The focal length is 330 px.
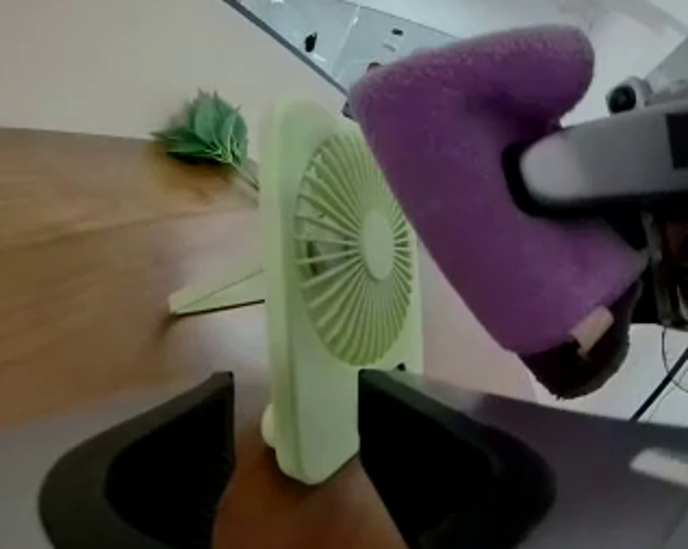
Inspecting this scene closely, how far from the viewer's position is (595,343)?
0.401 ft

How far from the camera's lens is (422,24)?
114.31 inches

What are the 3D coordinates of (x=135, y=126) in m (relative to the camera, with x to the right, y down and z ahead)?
(-0.303, -0.208, 0.385)

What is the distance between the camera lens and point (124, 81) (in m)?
0.33

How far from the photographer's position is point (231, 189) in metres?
0.41

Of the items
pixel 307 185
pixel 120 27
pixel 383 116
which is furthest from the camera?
pixel 120 27

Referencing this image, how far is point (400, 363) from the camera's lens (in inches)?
7.48

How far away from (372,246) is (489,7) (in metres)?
3.78

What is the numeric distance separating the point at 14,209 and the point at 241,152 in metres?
0.36

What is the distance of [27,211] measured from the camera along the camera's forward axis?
16.5cm

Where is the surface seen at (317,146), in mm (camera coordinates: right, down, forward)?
(-11, -54, 131)

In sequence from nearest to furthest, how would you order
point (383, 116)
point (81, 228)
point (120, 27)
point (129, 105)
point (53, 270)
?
point (383, 116) → point (53, 270) → point (81, 228) → point (120, 27) → point (129, 105)

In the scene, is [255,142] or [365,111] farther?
[255,142]

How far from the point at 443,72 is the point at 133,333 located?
18.4 centimetres

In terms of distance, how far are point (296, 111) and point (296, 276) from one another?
0.221 ft

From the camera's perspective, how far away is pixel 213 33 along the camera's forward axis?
402 millimetres

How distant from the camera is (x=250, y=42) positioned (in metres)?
0.48

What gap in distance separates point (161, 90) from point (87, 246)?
34.2 cm

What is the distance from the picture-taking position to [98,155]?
29.3 cm

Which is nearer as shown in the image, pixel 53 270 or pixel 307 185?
pixel 307 185

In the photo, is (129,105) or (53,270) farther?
(129,105)

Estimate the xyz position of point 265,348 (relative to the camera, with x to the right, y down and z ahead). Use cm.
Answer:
(-4.7, 4.6, 19.9)

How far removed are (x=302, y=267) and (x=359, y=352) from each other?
5.3 centimetres
